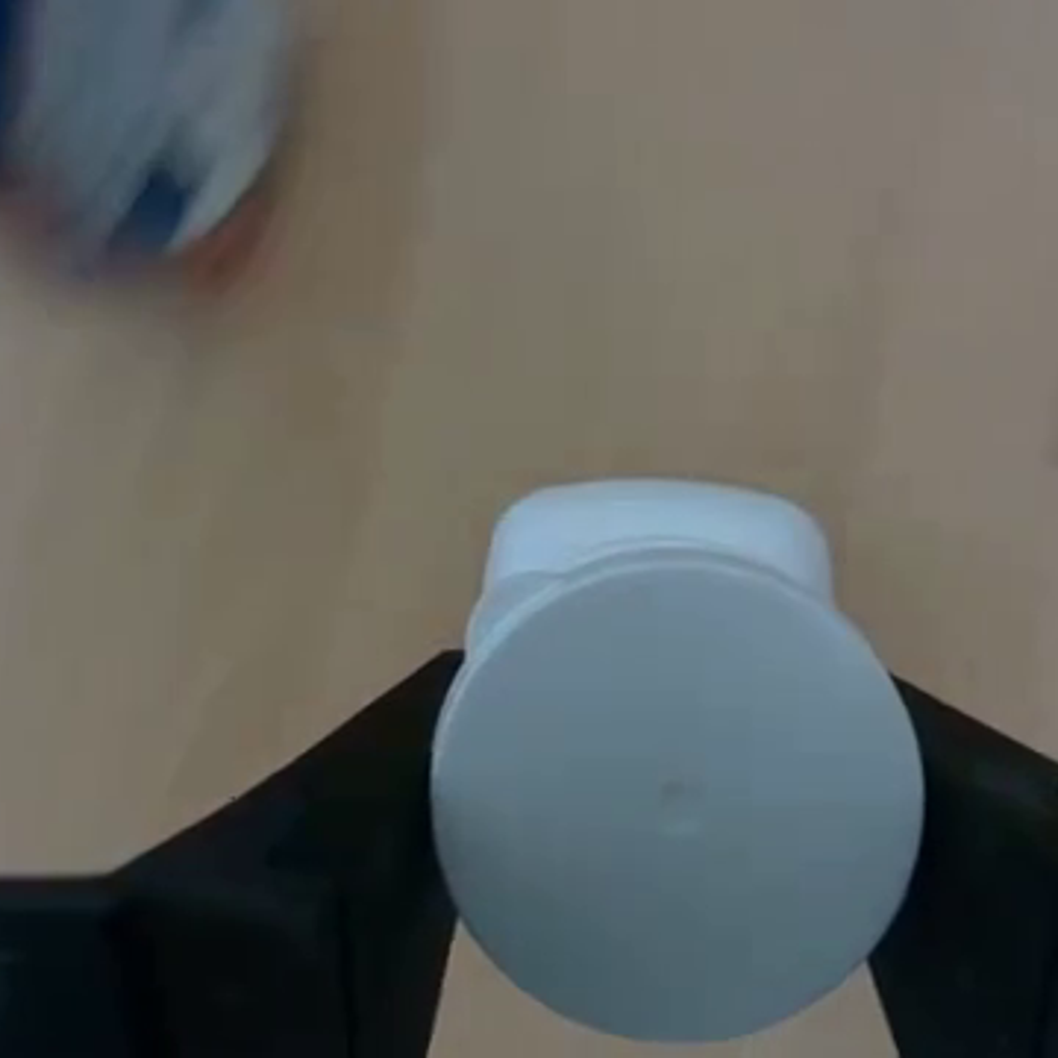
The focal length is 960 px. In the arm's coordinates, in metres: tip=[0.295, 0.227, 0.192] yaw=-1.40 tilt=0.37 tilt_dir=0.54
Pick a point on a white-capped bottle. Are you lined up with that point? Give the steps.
White-capped bottle: pixel (674, 762)
Going straight down, the gripper lands at: (658, 703)
Error right in the picture ≈ 0.003 m
Error up in the picture ≈ 0.001 m
Picture right, in the arm's axes = (cos(yaw), sin(yaw)) = (cos(-1.40), sin(-1.40)) = (0.170, -0.985)
Picture up, in the arm's axes = (-sin(yaw), cos(yaw)) = (0.985, 0.170)
Move = error right · picture right + error up · picture up = 0.003 · (0.170, -0.985) + 0.001 · (0.985, 0.170) = (0.001, -0.003) m
New position = tip + move = (0.295, 0.227) + (0.001, -0.003) = (0.296, 0.224) m
Distance to move = √(0.001² + (-0.003)²) = 0.003 m
Lined up (within 0.02 m)? 0.003 < 0.02, so yes
